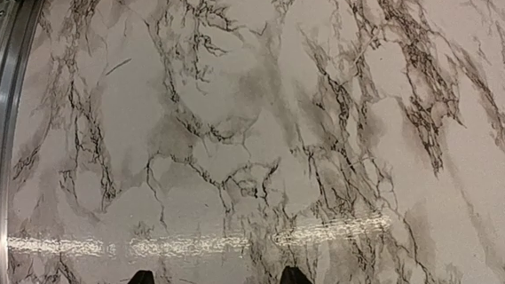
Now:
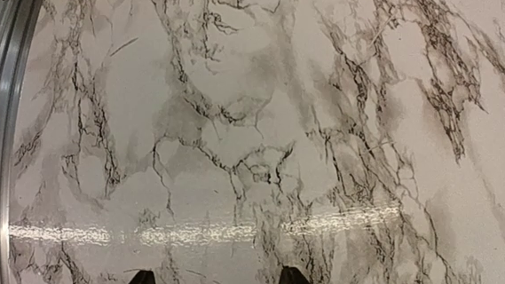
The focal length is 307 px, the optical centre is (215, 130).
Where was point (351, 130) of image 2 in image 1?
[333, 147]
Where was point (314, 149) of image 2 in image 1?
[298, 165]
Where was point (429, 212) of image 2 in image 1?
[408, 222]
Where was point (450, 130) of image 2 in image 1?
[428, 144]
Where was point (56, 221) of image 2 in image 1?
[54, 233]
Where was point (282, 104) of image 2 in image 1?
[268, 123]
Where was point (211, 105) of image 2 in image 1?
[201, 123]
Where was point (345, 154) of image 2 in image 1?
[328, 170]
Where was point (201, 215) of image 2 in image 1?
[193, 227]
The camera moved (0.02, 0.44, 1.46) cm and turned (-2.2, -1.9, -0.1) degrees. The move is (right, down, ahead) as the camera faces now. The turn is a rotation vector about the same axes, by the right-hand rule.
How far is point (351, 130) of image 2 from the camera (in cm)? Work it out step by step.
In image 1: (333, 147)
Lens distortion: too large to triangulate
Estimated depth ≈ 20.3 cm
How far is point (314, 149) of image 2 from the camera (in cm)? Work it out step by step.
In image 1: (298, 165)
Lens distortion: small
Without the rotation = (298, 165) rotated by (2.2, 1.9, 0.1) degrees = (309, 154)
Parallax in x = 309 − 314 = -5 px, too small to triangulate
Estimated depth ≈ 20.4 cm
